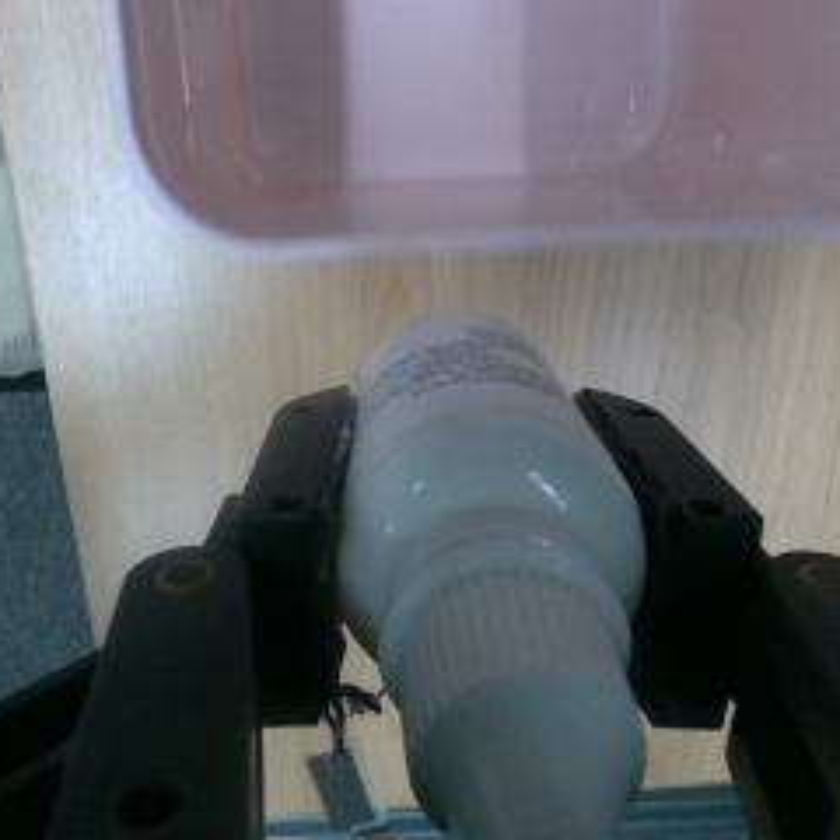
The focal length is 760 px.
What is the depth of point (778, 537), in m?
0.318
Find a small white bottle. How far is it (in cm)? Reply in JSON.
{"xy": [495, 547], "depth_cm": 6.8}
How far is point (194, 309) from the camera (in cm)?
26.7
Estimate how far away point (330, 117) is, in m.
0.247
